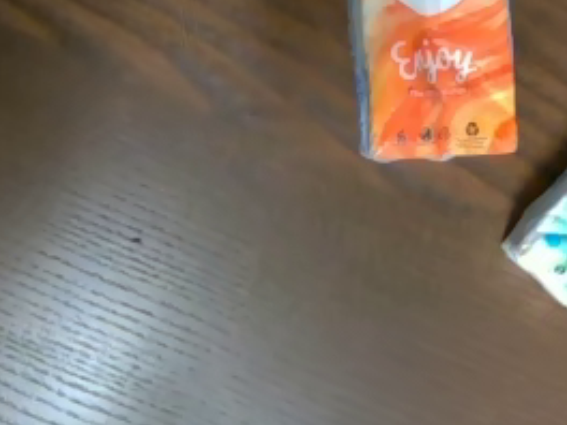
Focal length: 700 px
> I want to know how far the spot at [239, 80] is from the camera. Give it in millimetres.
Around 254mm.
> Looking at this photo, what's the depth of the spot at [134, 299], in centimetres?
Roughly 26.7cm from the viewpoint.
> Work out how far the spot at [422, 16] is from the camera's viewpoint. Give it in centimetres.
I'd estimate 22.4cm.
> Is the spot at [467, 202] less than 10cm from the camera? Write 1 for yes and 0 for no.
0
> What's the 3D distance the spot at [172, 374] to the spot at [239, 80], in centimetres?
11.4cm or so.
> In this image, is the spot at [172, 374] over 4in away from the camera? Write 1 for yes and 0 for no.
1
